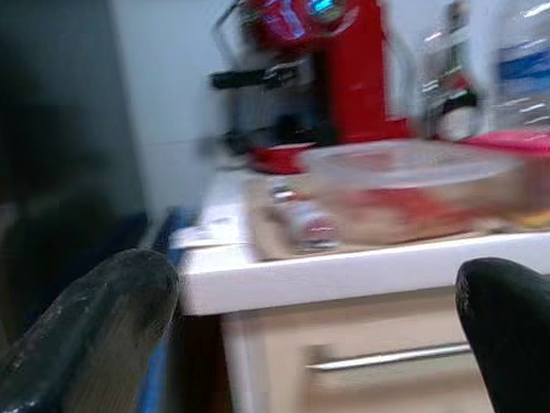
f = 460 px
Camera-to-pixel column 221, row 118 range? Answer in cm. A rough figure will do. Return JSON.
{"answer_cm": 89}

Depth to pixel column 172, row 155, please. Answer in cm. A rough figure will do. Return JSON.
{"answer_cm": 90}

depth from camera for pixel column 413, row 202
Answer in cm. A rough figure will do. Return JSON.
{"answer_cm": 37}

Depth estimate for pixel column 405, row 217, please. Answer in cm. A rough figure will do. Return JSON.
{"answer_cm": 37}

